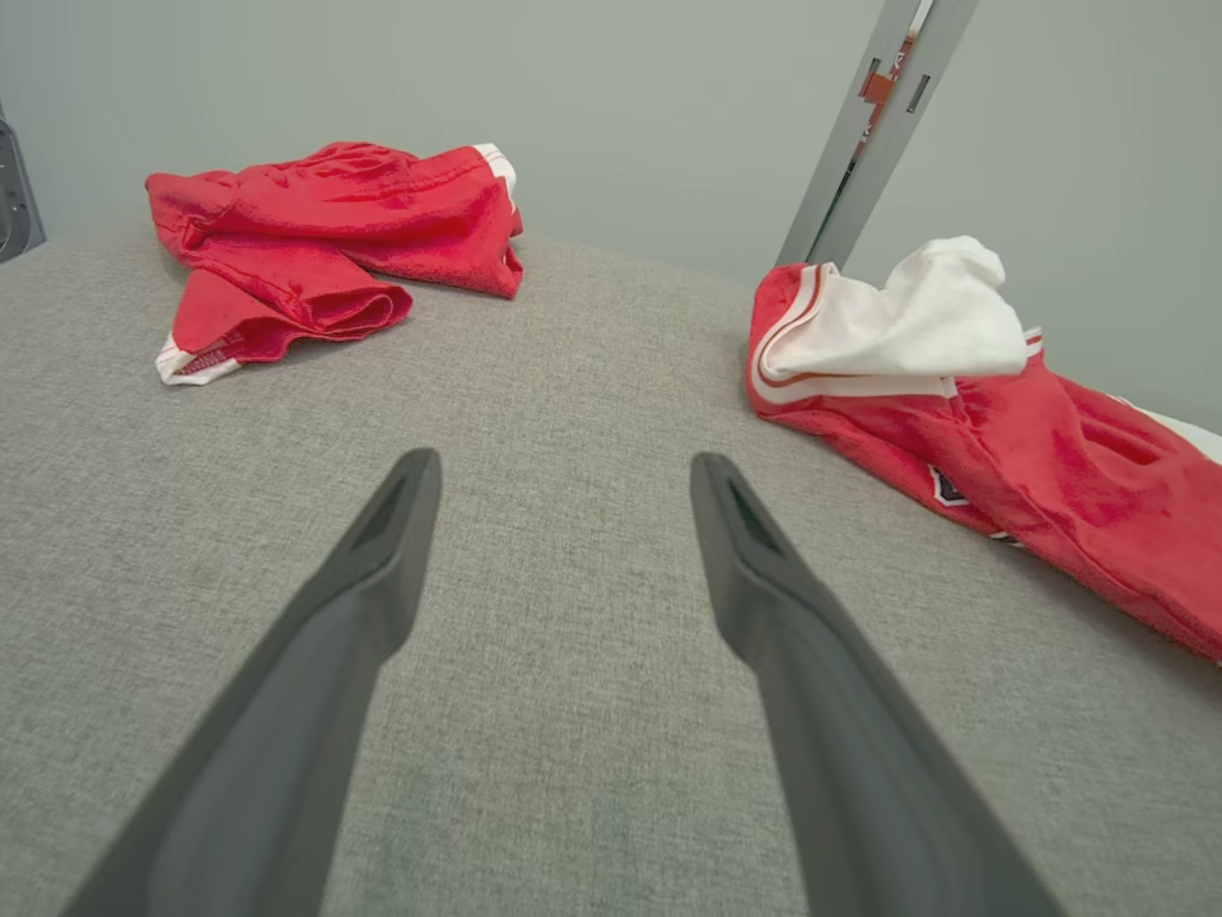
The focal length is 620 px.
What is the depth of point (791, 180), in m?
0.665
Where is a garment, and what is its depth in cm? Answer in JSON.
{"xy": [276, 231], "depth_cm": 29.3}
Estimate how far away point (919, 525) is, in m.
0.248
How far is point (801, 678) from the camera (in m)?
0.068
